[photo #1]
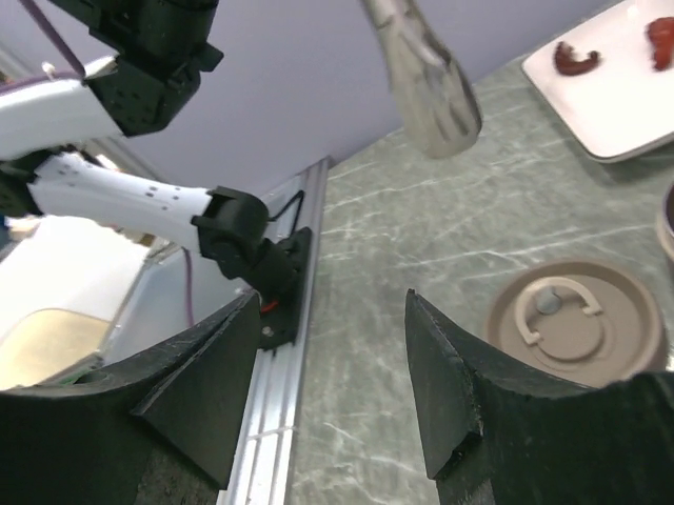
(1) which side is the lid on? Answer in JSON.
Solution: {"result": "right"}
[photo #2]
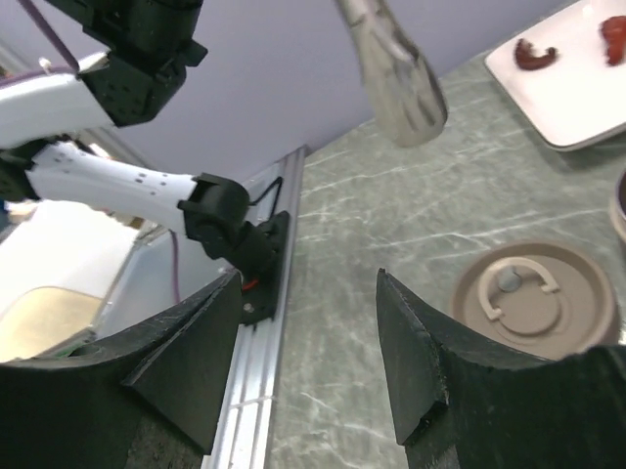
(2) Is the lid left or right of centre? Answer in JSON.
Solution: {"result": "right"}
